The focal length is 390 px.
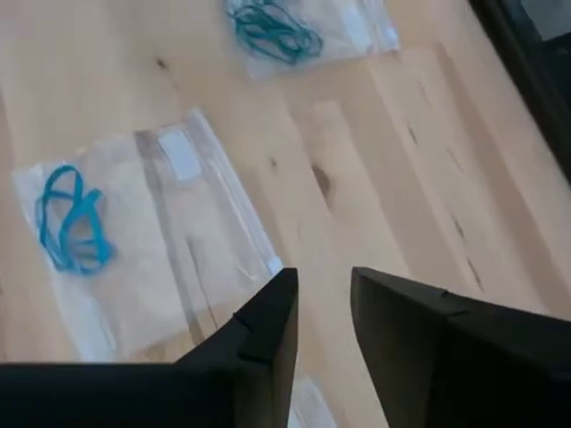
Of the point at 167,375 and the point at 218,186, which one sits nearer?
the point at 167,375

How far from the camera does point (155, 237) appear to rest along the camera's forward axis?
0.29 meters

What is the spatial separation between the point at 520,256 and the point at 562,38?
481 mm

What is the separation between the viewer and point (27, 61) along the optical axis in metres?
0.32

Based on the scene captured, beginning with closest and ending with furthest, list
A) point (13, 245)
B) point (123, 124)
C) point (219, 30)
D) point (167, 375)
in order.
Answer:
point (167, 375)
point (13, 245)
point (123, 124)
point (219, 30)

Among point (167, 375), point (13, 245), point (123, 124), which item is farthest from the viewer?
point (123, 124)

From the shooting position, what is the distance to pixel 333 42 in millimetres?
365

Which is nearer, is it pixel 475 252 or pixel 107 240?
pixel 107 240

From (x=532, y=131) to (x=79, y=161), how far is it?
404 mm

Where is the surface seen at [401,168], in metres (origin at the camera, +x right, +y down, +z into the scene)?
(0.101, -0.040, 0.336)

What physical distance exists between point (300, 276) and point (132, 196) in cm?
14.4

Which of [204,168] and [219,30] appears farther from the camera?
[219,30]

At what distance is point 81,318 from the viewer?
270 millimetres

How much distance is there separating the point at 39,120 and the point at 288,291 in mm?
310

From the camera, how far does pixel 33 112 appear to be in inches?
12.16

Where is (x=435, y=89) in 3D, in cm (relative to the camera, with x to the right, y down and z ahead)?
(14.2, -11.8, 36.4)

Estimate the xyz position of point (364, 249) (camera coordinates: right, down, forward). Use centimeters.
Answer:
(6.4, 2.8, 31.1)

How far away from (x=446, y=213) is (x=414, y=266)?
0.06 m

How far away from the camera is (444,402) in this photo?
6.4 centimetres

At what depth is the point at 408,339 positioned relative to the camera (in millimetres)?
75

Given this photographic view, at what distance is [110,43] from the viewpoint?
33.5cm

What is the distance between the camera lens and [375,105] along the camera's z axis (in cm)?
35.1

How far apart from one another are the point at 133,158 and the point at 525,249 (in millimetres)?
336
